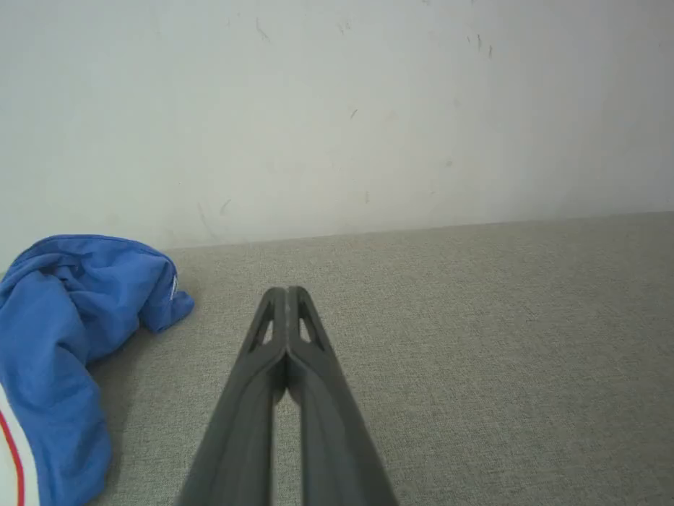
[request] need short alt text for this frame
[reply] Wrist-camera view of a gripper above a plain surface with crumpled blue fabric to the left.
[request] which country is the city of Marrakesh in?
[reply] Marrakesh is in Morocco.
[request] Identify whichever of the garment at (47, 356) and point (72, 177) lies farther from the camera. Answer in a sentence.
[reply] Point (72, 177), it's more distant.
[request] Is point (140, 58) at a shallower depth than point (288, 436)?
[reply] nope
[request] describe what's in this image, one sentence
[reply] A dark gripper points out over a grey-brown textured surface, with a crumpled blue cloth with a white and red stripe at the left and a scuffed pale wall behind.
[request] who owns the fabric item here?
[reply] Can't tell from the photo.
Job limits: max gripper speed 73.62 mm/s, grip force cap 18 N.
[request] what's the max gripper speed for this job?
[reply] The max gripper speed is 73.62 mm/s.
